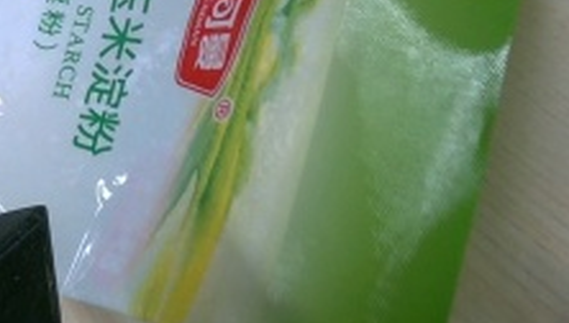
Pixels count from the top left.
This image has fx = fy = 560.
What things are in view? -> A packet with Chinese text lies on a light wood-look surface, with a black object at the left edge.
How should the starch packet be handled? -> Grip it gently but securely so the packaging doesn't tear and spill powder.
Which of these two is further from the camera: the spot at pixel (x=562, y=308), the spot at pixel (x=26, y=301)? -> spot at pixel (x=562, y=308)
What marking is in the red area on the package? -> White Chinese characters
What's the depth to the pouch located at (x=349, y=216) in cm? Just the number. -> 9.9
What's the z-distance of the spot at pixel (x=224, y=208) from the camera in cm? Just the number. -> 11.0
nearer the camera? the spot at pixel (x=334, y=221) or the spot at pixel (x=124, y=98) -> spot at pixel (x=334, y=221)
